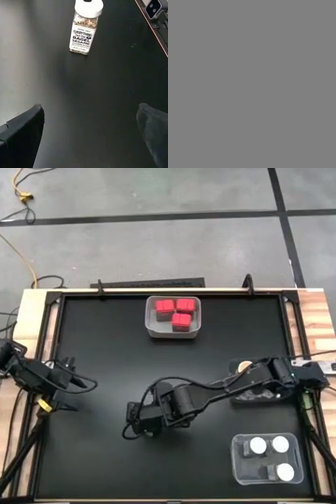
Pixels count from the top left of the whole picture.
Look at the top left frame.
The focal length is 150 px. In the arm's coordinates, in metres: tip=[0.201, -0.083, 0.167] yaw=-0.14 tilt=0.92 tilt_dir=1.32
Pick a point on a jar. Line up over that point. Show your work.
Jar: pixel (85, 25)
Spot straight below the gripper: (70, 149)
Error right in the image ≈ 0.013 m
Error up in the image ≈ 0.181 m
Image right, in the arm's axes = (cos(yaw), sin(yaw)) = (cos(-0.14), sin(-0.14)) = (0.990, -0.140)
Image up, in the arm's axes = (-sin(yaw), cos(yaw)) = (0.140, 0.990)
Move = error right * image right + error up * image up = 0.013 * (0.990, -0.140) + 0.181 * (0.140, 0.990) = (0.038, 0.177) m
New position = tip + move = (0.201, -0.083) + (0.038, 0.177) = (0.239, 0.094) m
Length of the move = sqrt(0.038^2 + 0.177^2) = 0.181 m
Lined up before moving (within 0.02 m)? 0.181 >= 0.02, so no
